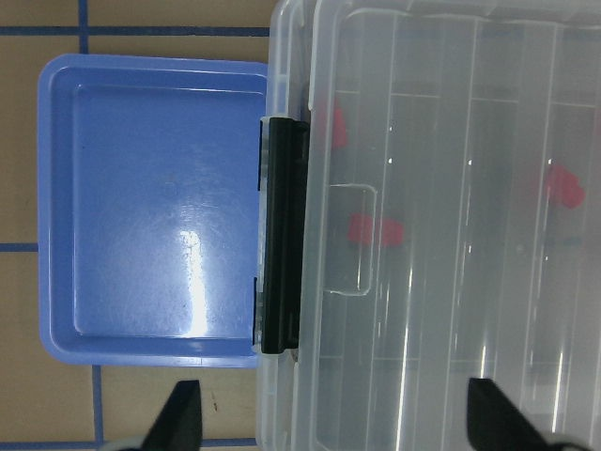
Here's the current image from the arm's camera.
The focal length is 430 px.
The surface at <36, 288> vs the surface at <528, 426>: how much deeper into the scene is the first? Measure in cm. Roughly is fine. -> About 37 centimeters.
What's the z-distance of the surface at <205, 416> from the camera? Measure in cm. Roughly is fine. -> About 51 centimeters.
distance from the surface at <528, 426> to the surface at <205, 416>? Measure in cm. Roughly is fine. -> About 46 centimeters.
